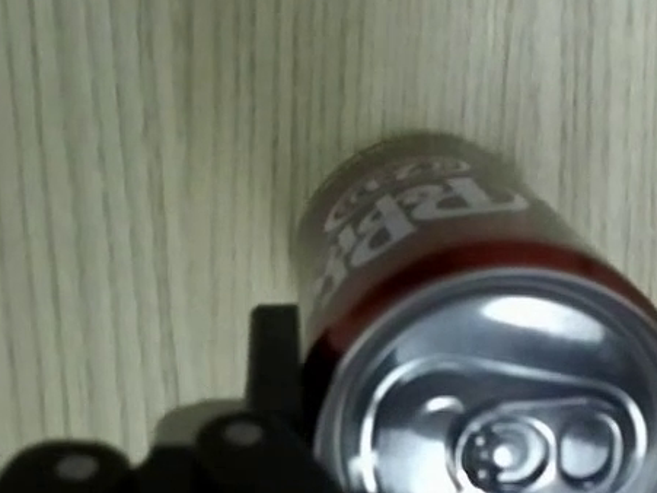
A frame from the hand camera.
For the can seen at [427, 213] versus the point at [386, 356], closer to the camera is the point at [386, 356].
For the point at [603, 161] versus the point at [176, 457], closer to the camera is the point at [176, 457].
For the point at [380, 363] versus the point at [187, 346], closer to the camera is the point at [380, 363].
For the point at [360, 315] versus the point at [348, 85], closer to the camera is the point at [360, 315].
